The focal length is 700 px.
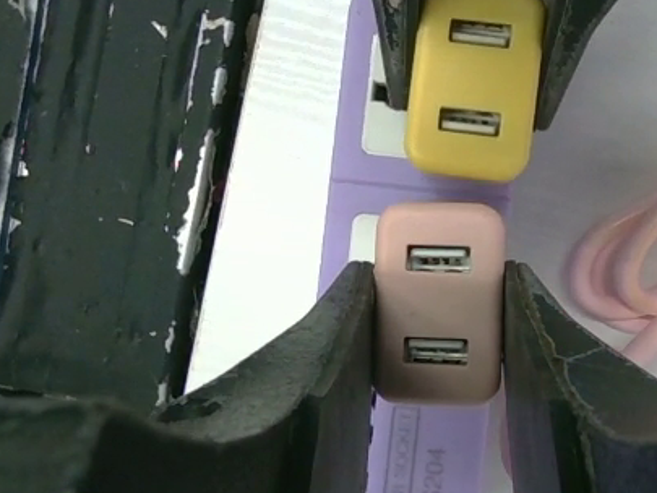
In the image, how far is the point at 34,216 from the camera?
0.797 feet

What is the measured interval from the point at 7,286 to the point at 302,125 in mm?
109

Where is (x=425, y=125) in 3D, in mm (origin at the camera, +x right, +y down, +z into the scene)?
(20, -25, 140)

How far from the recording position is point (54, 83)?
0.235m

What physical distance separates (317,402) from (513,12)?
0.302ft

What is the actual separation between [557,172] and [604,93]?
0.029m

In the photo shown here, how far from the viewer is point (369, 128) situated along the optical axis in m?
0.174

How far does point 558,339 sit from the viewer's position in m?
0.095

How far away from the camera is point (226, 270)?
0.236m

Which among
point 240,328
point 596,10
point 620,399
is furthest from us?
point 240,328

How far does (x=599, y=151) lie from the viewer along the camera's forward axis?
0.678 feet

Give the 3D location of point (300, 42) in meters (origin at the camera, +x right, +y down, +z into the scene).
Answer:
(-0.008, -0.064, 0.219)

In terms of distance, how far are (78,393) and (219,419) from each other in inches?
7.61

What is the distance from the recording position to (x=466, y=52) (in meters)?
0.137

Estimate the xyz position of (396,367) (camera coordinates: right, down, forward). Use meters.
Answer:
(0.014, 0.023, 0.137)

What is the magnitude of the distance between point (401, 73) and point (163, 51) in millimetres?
104

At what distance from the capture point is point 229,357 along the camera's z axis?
9.47 inches

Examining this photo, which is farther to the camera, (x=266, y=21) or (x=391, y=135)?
(x=266, y=21)

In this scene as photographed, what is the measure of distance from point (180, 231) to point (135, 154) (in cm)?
2.8

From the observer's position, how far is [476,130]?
139 millimetres

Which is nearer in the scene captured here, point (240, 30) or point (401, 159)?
point (401, 159)

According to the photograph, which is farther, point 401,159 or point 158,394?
point 158,394

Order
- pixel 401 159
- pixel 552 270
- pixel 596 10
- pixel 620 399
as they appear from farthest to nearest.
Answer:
pixel 552 270 > pixel 401 159 > pixel 596 10 > pixel 620 399
